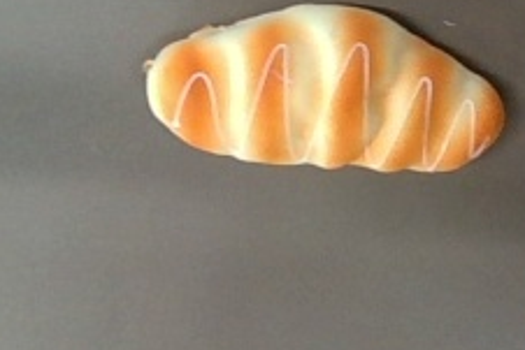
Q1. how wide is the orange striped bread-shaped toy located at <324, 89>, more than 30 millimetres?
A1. yes

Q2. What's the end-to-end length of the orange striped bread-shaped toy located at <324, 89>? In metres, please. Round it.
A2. 0.14 metres

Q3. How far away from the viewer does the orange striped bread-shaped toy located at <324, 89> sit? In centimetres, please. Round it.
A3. 32 centimetres

